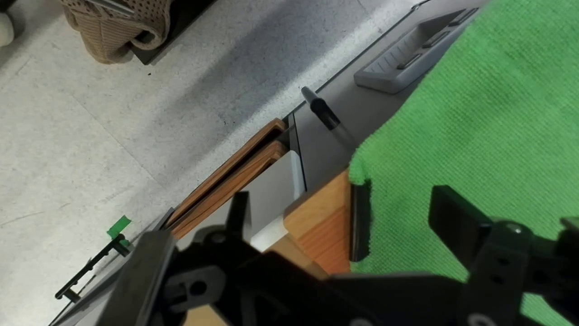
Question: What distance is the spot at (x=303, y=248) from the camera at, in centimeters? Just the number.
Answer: 20.9

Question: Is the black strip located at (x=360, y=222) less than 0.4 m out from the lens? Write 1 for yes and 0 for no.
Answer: 1

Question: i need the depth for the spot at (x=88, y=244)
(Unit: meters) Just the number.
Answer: 0.880

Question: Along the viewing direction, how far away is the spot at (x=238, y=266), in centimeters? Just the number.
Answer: 9.2

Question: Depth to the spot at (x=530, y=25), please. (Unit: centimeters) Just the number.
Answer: 16.5

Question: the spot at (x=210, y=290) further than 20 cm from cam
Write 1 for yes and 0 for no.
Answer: 0

